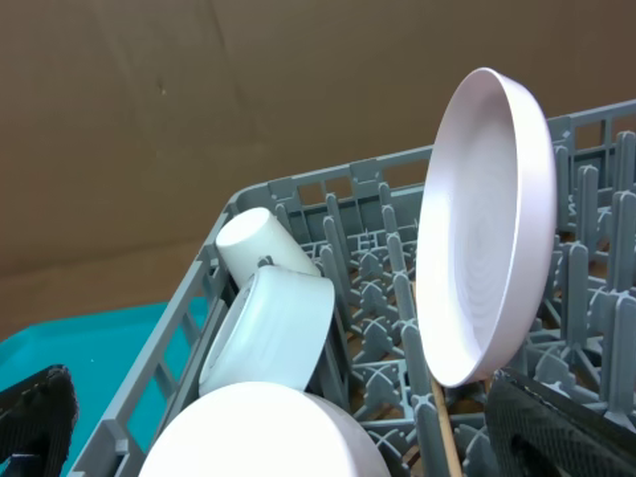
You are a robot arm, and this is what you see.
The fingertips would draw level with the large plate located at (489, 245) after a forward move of 16.2 cm.
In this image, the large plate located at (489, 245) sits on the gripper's right.
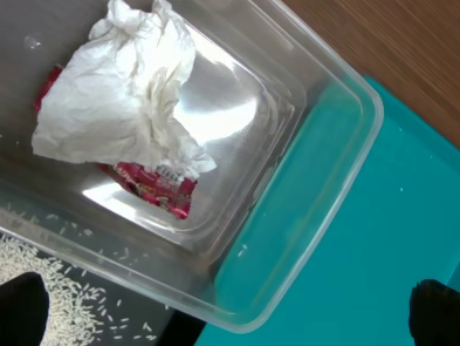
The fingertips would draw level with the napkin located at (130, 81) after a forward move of 18.5 cm.
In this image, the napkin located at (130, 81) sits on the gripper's left.
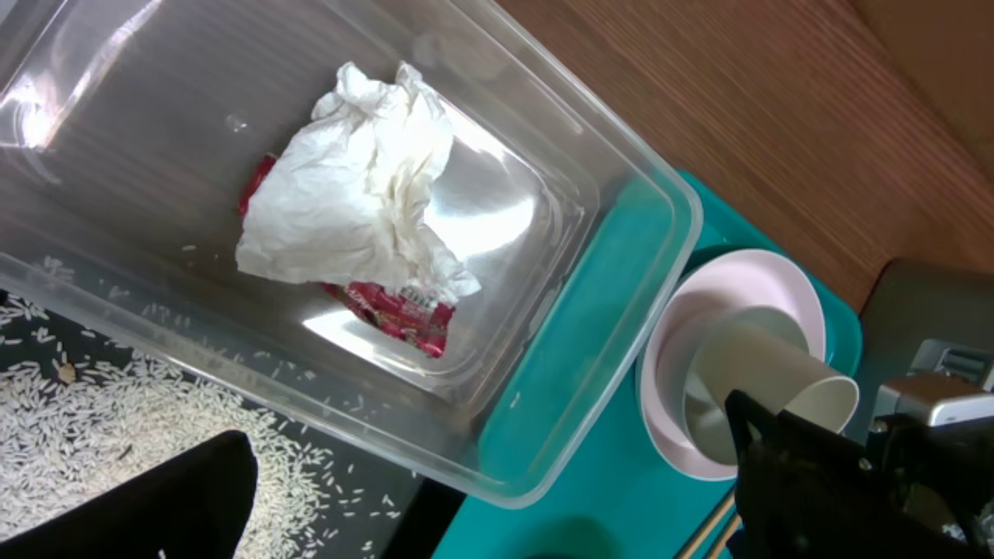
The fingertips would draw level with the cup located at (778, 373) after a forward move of 17.3 cm.
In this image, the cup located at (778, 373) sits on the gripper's right.
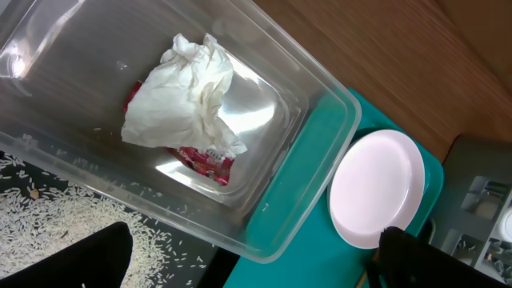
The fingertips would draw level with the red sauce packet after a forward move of 16.6 cm.
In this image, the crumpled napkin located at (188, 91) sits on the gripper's left.
